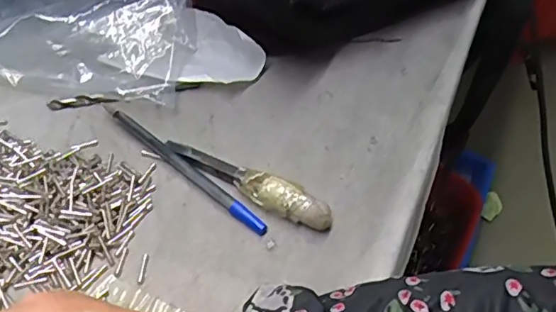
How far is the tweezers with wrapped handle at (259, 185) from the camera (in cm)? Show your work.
Opposite edges: (168, 146), (332, 218)
Physical size parallel to the image plane ≈ 10.7 cm
Size in pixels = √((332 − 168)² + (218 − 146)²) = 179 px
Focal length ≈ 540 px
Distance = focal length × physical size / size in pixels = 540 × 10.7 / 179 = 32.3 cm
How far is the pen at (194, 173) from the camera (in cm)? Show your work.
Opposite edges: (104, 105), (265, 234)
Physical size parallel to the image plane ≈ 12.7 cm
Size in pixels = √((265 − 104)² + (234 − 105)²) = 206 px
Distance = focal length × physical size / size in pixels = 540 × 12.7 / 206 = 33.3 cm
